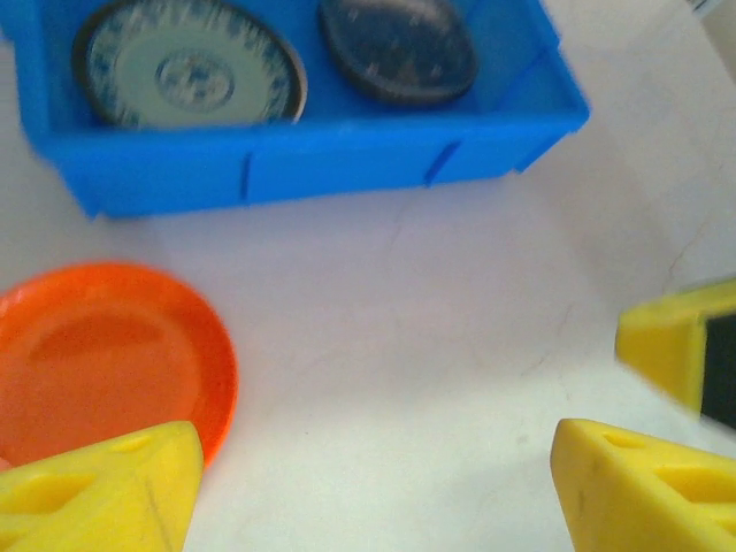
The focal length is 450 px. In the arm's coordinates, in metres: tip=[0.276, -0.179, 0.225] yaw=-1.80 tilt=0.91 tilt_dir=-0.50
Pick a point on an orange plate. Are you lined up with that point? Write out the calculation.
Orange plate: at (113, 350)
Spot straight below the gripper: (266, 465)
Offset right in the image ~ -0.096 m
Offset up in the image ~ 0.063 m
Image right, in the arm's axes = (cos(yaw), sin(yaw)) = (cos(-1.80), sin(-1.80)) = (-0.227, -0.974)
Image up, in the arm's axes = (-sin(yaw), cos(yaw)) = (0.974, -0.227)
Move = offset right * image right + offset up * image up = -0.096 * (-0.227, -0.974) + 0.063 * (0.974, -0.227) = (0.083, 0.079) m
New position = tip + move = (0.276, -0.179) + (0.083, 0.079) = (0.359, -0.100) m
Length of the move = sqrt(0.083**2 + 0.079**2) = 0.115 m
Lined up (within 0.02 m)? 0.115 >= 0.02, so no
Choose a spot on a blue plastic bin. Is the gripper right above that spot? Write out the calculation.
Blue plastic bin: at (351, 143)
Spot straight below the gripper: (266, 465)
Offset right in the image ~ 0.026 m
Offset up in the image ~ 0.175 m
Image right, in the arm's axes = (cos(yaw), sin(yaw)) = (cos(-1.80), sin(-1.80)) = (-0.227, -0.974)
Image up, in the arm's axes = (-sin(yaw), cos(yaw)) = (0.974, -0.227)
Move = offset right * image right + offset up * image up = 0.026 * (-0.227, -0.974) + 0.175 * (0.974, -0.227) = (0.165, -0.065) m
New position = tip + move = (0.276, -0.179) + (0.165, -0.065) = (0.441, -0.244) m
Length of the move = sqrt(0.165**2 + (-0.065)**2) = 0.177 m
Lined up (within 0.02 m)? 0.177 >= 0.02, so no
